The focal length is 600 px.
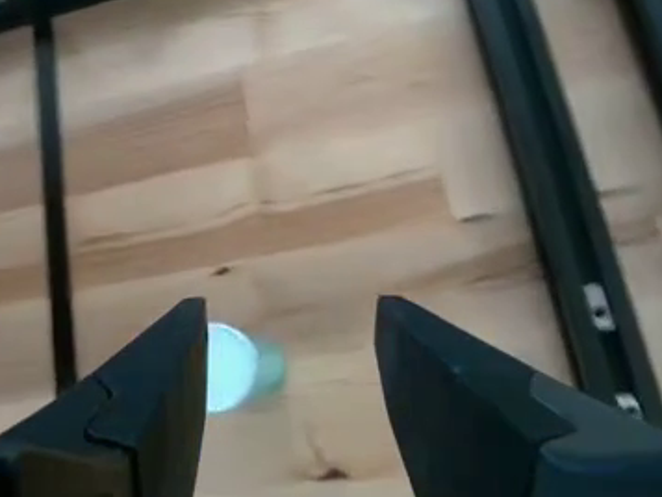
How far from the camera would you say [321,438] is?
0.776 ft

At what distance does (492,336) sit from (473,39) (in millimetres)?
124

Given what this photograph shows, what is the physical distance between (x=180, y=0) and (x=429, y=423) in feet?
0.84

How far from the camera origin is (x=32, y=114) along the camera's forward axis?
0.910ft

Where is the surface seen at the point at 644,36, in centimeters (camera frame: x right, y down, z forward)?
(11.9, -8.2, 24.6)

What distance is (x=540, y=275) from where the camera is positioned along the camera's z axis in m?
0.24

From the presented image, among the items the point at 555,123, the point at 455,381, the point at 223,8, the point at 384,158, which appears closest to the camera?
the point at 455,381

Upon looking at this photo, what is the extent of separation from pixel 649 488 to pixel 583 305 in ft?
0.60

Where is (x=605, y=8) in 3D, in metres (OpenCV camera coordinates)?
(0.108, -0.096, 0.253)

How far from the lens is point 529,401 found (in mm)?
72

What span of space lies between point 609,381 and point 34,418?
0.20 metres

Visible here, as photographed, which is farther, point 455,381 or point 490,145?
point 490,145

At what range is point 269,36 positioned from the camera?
0.893ft

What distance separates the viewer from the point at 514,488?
6.7 cm

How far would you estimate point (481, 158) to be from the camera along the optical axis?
25.2 cm

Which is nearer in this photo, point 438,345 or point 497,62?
point 438,345

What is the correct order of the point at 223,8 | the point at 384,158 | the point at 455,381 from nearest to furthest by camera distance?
1. the point at 455,381
2. the point at 384,158
3. the point at 223,8

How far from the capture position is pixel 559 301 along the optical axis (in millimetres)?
230

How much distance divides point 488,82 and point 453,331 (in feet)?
0.62

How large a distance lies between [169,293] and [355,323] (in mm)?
79

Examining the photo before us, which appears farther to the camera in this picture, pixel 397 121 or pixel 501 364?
pixel 397 121

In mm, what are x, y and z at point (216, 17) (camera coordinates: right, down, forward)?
(-55, -110, 277)

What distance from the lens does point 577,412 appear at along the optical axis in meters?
0.07
